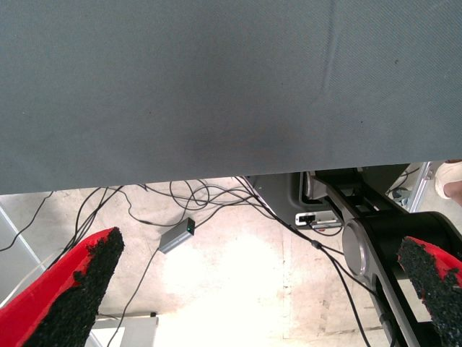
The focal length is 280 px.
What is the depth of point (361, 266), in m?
0.51
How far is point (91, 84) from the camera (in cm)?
19.0
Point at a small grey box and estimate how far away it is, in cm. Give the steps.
Pixel: (180, 233)
Endpoints: (158, 247), (194, 224)
Span in pixels = sqrt((194 - 158)^2 + (247 - 224)^2) = 43 px
Actual span: about 22.5 cm
Distance = focal length * actual span / span in pixels = 280 * 22.5 / 43 = 146.5 cm
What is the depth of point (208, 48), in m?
0.18
